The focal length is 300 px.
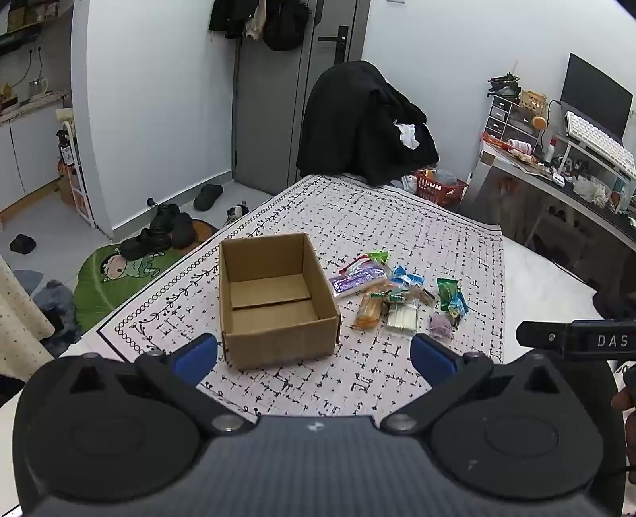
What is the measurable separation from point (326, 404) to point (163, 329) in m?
0.29

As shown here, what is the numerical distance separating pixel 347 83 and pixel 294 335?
0.79 m

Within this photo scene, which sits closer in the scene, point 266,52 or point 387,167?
point 387,167

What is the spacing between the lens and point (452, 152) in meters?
1.14

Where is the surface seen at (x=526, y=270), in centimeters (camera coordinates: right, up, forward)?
(59.1, -1.5, 67.3)

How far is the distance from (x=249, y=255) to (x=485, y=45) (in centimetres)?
122.4

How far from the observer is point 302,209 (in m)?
0.77

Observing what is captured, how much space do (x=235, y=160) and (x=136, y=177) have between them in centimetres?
74.4

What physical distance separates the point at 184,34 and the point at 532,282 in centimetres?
178.1

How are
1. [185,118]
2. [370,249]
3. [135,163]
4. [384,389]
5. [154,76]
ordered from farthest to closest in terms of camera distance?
[185,118] > [135,163] > [154,76] > [370,249] > [384,389]

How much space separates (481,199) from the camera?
1080 millimetres

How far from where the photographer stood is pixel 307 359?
43.9cm

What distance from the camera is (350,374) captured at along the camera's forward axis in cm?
41.7

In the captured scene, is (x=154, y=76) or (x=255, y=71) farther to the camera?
(x=255, y=71)

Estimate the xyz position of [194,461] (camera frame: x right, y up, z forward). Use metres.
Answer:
(-0.023, -0.038, 0.045)

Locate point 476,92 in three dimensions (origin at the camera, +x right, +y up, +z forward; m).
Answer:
(0.670, 0.716, 0.940)

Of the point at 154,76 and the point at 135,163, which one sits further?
the point at 135,163

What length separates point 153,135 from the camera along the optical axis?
4.045 feet

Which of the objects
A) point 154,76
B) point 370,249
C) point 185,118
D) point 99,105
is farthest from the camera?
point 185,118

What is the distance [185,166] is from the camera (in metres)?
1.52

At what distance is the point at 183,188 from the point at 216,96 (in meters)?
0.58

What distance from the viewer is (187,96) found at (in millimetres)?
1286

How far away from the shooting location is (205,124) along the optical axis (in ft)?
4.92
